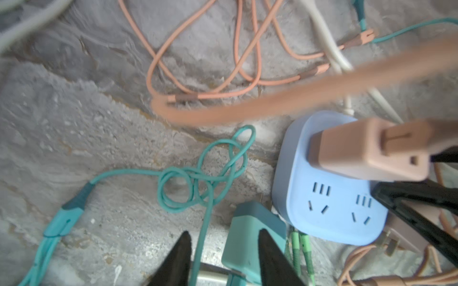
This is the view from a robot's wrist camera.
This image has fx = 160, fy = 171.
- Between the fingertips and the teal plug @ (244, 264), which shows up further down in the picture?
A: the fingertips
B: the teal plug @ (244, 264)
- B
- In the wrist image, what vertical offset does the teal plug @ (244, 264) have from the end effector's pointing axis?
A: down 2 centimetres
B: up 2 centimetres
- A
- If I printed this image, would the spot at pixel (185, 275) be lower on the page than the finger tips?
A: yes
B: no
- A
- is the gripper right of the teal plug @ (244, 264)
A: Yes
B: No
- B
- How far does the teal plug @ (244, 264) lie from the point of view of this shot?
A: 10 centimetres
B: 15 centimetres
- A
